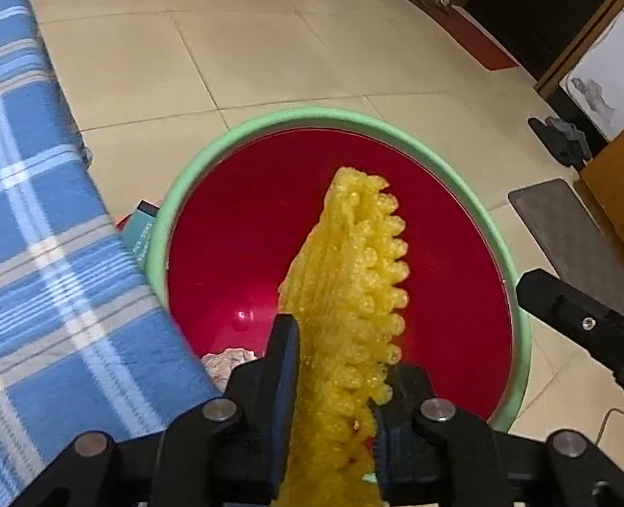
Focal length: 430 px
Could you work out the distance between pixel column 97, row 267 and pixel column 302, row 61? Report lengths in m. No need to be exact.
About 1.28 meters

Compare the depth of pixel column 302, row 61 and pixel column 97, row 267; which is closer to the camera?
Pixel column 97, row 267

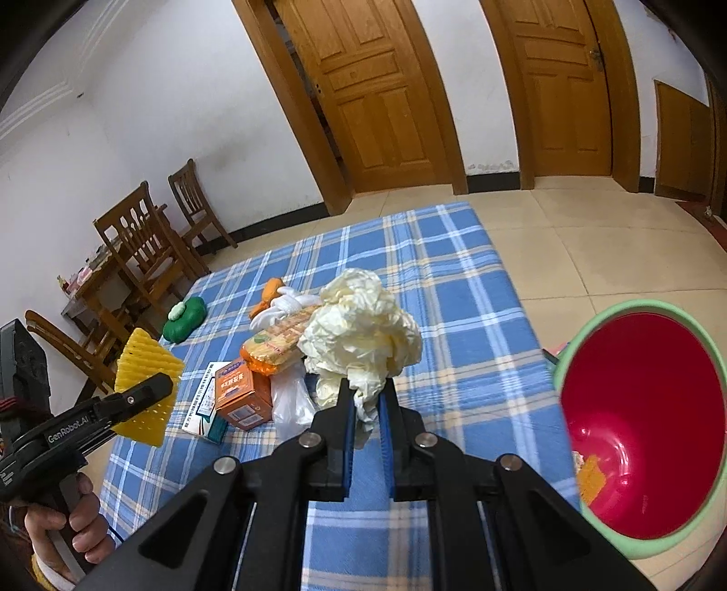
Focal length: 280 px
Could you work out the distance between pixel column 137, row 357 and pixel column 173, row 357? Report lengths in m. No need to be exact.
About 0.03 meters

Compare the depth of pixel column 241, row 369 and pixel column 137, row 357; which is closer to the camera?
Pixel column 137, row 357

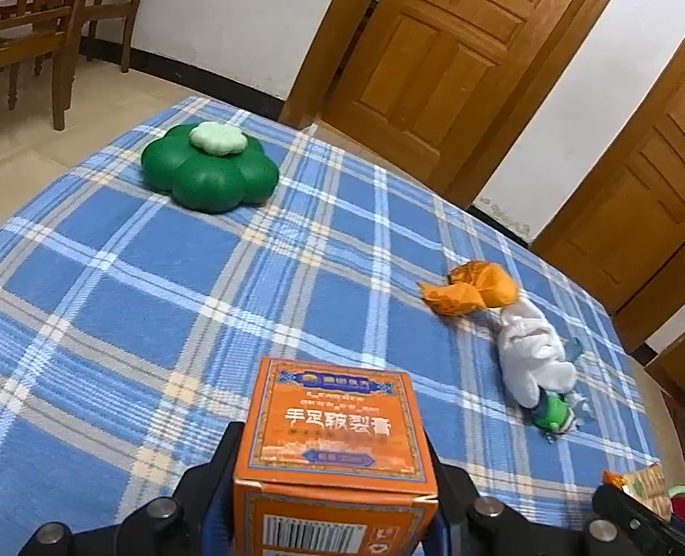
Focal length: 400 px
Could you work out the distance between pixel column 407, row 278 and pixel column 333, row 519? Report lengths in m. No need to be exact.
About 0.21 meters

Compare the depth of pixel column 407, row 278 and pixel column 307, row 157; which is closer to the camera?
Pixel column 407, row 278

